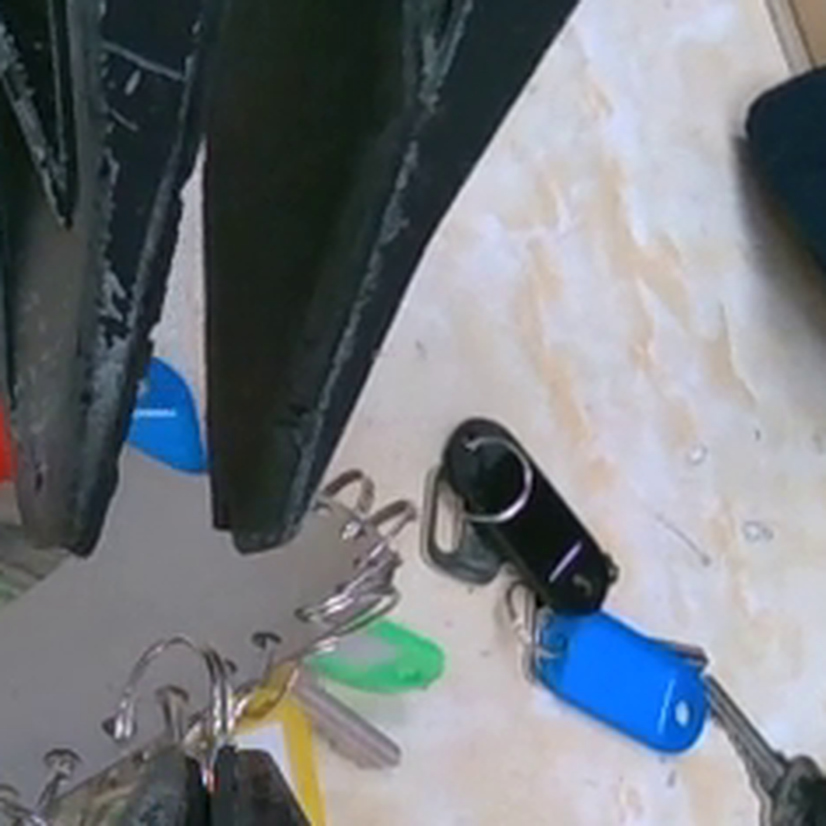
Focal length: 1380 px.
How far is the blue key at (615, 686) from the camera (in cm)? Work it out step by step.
Physical span ≈ 2.2 cm
Edges: (599, 718), (643, 634)
Span in the image = sqrt((643 - 599)^2 + (718 - 634)^2) = 95 px
Depth = focal length * physical span / span in the image = 1380 * 2.2 / 95 = 32.0 cm
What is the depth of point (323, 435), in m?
0.148
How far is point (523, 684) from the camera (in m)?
0.289
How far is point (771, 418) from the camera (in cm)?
34.0
